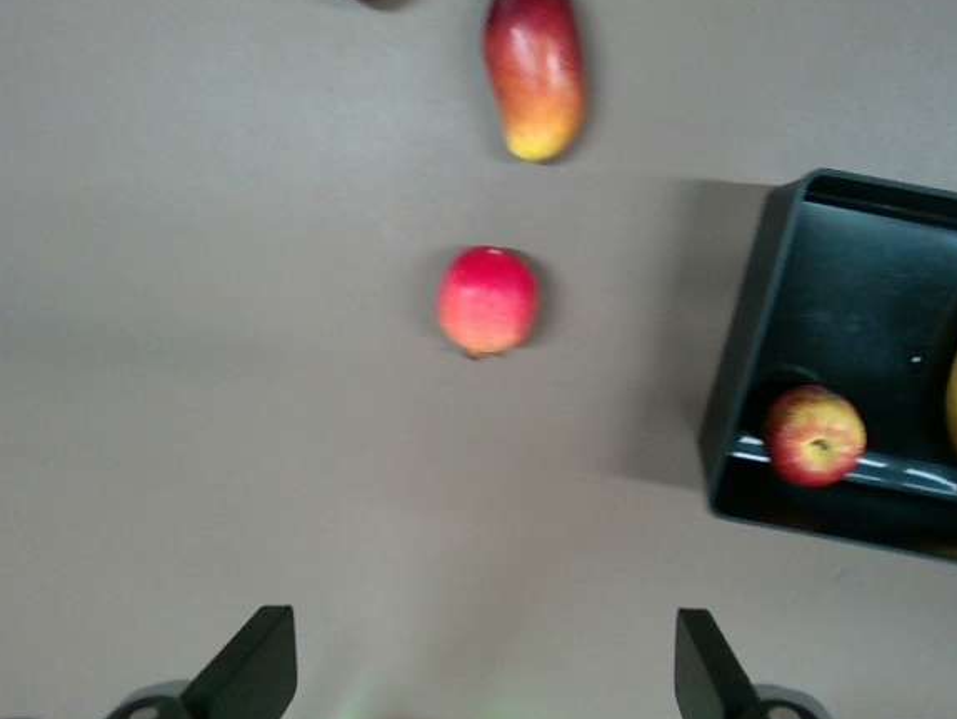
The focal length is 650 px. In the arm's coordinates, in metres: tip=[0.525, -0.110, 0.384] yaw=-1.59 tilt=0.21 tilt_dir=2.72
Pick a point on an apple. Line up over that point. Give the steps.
Apple: at (814, 431)
Where the gripper would land: (551, 342)
Offset right in the picture: about 0.197 m
Offset up in the picture: about -0.053 m
Picture right, in the arm's axes = (cos(yaw), sin(yaw)) = (cos(-1.59), sin(-1.59)) = (-0.019, -1.000)
Picture up, in the arm's axes = (-sin(yaw), cos(yaw)) = (1.000, -0.019)
Move = offset right * picture right + offset up * picture up = 0.197 * (-0.019, -1.000) + (-0.053) * (1.000, -0.019) = (-0.057, -0.196) m
New position = tip + move = (0.525, -0.110) + (-0.057, -0.196) = (0.468, -0.306) m
Distance to move = sqrt((-0.057)^2 + (-0.196)^2) = 0.204 m
Lined up before moving (within 0.02 m)? 0.204 >= 0.02, so no
